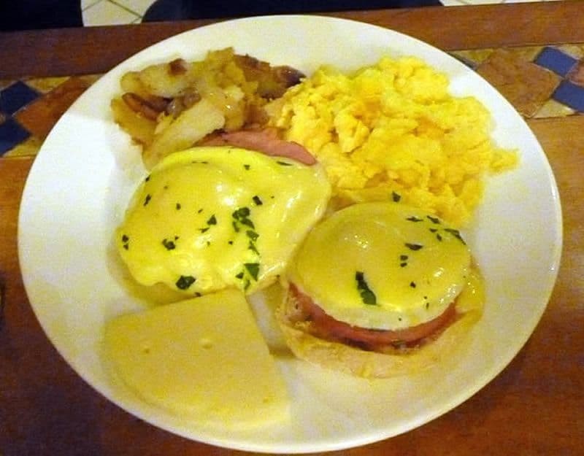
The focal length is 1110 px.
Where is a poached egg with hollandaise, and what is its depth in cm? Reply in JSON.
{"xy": [220, 219], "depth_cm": 56.0}
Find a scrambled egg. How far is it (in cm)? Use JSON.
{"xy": [394, 136], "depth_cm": 61.4}
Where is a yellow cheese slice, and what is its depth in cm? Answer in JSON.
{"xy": [199, 361], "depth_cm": 50.3}
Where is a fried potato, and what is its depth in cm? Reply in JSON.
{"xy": [196, 100], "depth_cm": 62.0}
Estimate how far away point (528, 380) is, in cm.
54.0
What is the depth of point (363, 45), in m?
0.67
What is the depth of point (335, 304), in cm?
52.1
